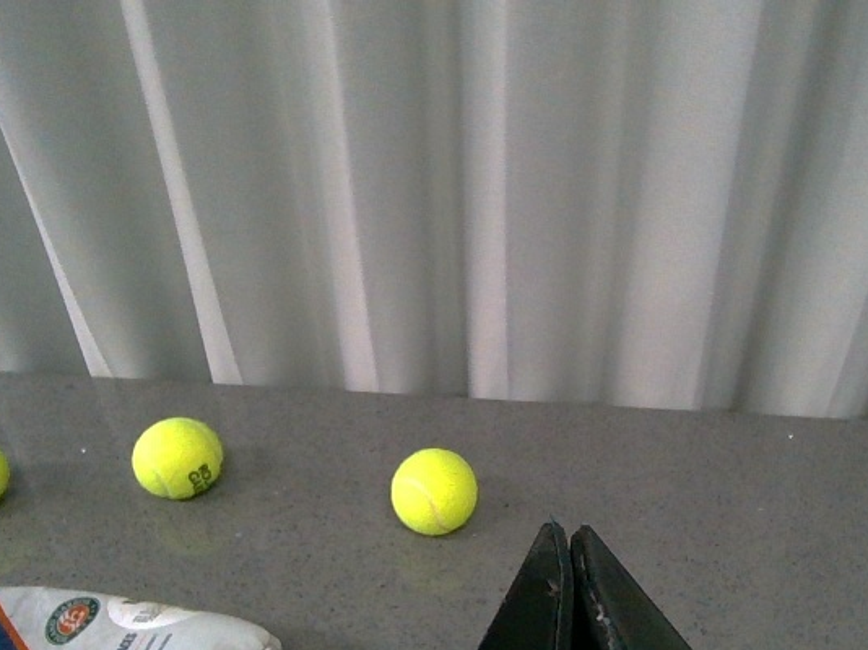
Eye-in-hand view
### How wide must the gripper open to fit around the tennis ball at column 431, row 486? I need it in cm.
Approx. 6.6 centimeters.

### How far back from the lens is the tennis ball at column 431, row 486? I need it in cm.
Approx. 49.7 centimeters.

